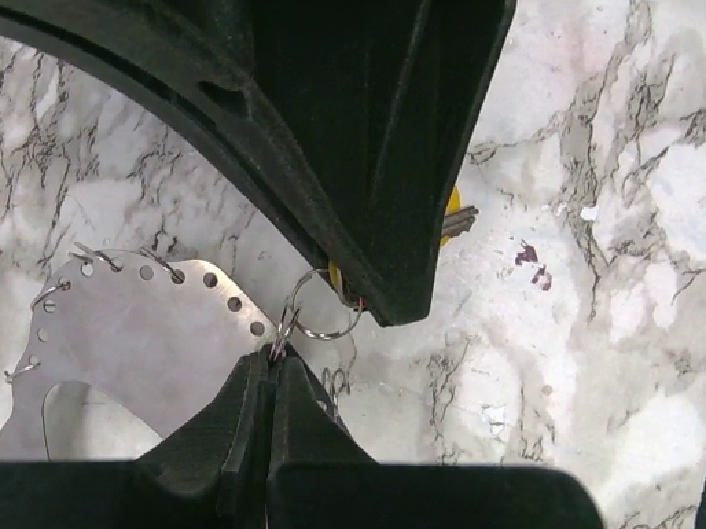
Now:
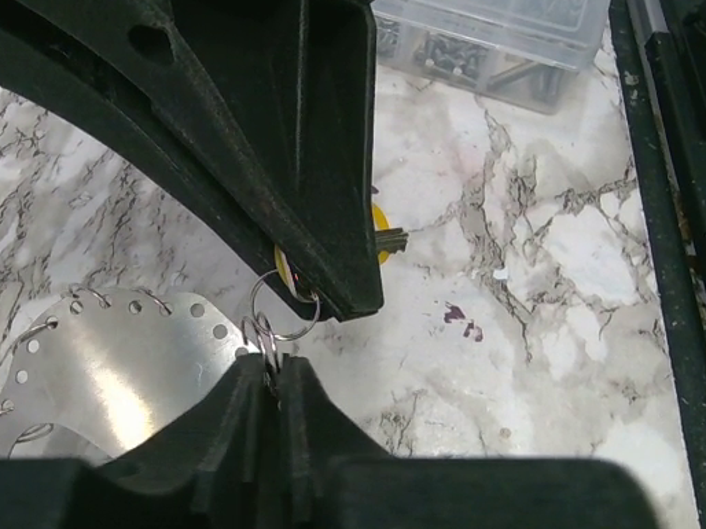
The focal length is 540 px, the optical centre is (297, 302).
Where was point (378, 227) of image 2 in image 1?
moved
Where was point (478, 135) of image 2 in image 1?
[614, 14]
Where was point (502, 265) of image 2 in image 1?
[593, 203]
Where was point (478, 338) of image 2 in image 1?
[546, 287]
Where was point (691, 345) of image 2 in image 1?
out of view
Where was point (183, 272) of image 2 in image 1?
hidden
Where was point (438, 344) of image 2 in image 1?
[503, 287]
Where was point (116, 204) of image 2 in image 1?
hidden
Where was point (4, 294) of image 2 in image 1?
[50, 172]
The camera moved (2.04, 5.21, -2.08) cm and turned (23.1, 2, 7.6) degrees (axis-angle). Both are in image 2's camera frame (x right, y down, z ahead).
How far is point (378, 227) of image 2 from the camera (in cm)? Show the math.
Same point in image 1: it moved, so can't triangulate
Estimated depth ≈ 16.6 cm
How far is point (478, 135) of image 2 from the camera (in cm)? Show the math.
Same point in image 1: (614, 14)
Lens distortion: small
Without the rotation = (614, 14) rotated by (-23.1, -2, -7.6) degrees = (530, 226)
Disparity in y = 226 - 135 = 91 px
Pixels from centre = 226 - 302 = -76 px
Depth = (focal length * move down - pixels from centre * move ahead) / disparity = (540 * 5.21 - (-76) * (-2.08)) / 91 = (2813.4 - 158.08) / 91 = 2655.32 / 91 = 29.2 cm
